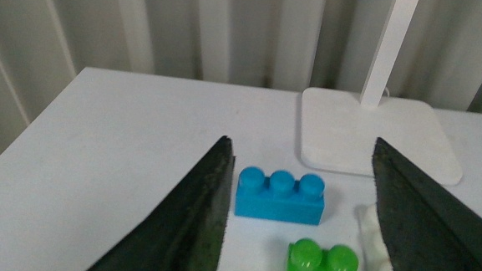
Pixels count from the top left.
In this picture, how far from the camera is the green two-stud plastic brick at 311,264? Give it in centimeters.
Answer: 28.5 cm.
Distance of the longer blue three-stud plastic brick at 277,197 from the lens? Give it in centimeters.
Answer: 35.3 cm.
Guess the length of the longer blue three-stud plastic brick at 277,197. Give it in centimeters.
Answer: 9.3 cm.
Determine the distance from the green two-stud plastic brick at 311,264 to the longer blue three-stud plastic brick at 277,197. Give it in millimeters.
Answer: 81 mm.
